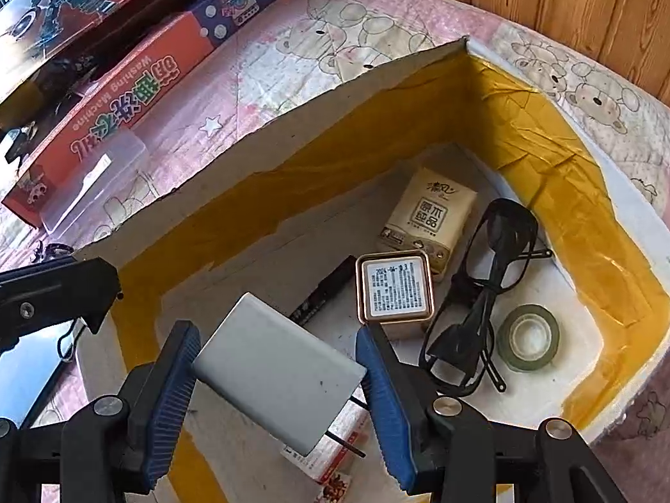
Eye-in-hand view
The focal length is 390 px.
Question: If a function returns true when its first argument is farther from the camera, does `check(the tissue pack, the white power bank)` return true?
Answer: yes

Question: Tap the white power bank on its side nearest the tape roll. Does it scoot left or right as the camera sees it?
Answer: left

Question: To check whether a tray fits between them, you run a ruler from the tissue pack toward the white power bank. Which way in the picture does it point, left or right?
Answer: left

Question: Dragging both straight at the camera, does the white power bank reach it before the tape roll?
Answer: yes

